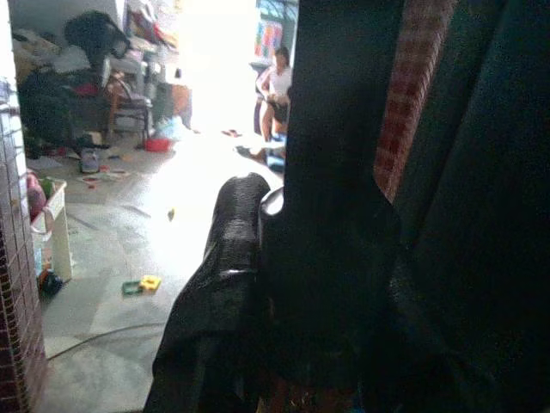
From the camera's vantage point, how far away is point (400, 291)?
6.3cm

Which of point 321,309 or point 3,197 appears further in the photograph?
point 3,197

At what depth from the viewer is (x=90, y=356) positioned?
40.26 inches

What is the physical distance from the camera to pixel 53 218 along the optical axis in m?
1.066

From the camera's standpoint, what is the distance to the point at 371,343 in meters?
0.063

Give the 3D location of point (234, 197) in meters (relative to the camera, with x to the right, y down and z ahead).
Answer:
(-0.011, -0.002, 0.090)

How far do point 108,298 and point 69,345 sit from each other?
8.44 inches

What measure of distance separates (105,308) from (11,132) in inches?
28.07

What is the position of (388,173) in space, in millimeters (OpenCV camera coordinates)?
(291, -84, 915)

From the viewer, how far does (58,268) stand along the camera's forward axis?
1.246m

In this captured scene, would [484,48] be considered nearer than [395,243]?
No

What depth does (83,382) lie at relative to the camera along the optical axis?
952 millimetres

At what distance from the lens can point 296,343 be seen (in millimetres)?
63

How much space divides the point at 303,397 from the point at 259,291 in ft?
0.069

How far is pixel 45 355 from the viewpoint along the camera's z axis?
997mm

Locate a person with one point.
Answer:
(278,95)

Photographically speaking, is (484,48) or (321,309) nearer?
(321,309)

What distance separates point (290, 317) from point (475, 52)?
88.4 cm
